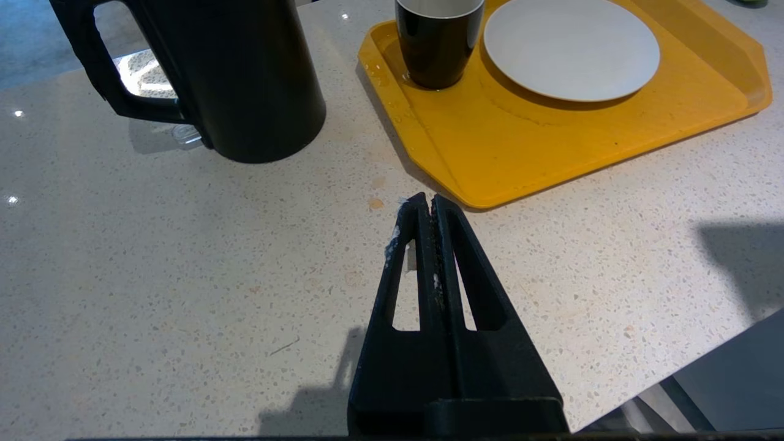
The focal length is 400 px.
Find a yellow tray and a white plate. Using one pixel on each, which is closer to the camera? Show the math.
Yellow tray: pixel (502, 141), depth ≈ 41.9 cm
White plate: pixel (572, 48), depth ≈ 47.4 cm
Depths: 41.9 < 47.4
Closer: yellow tray
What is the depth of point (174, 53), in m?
0.313
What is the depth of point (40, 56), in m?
1.769
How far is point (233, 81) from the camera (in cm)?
33.2
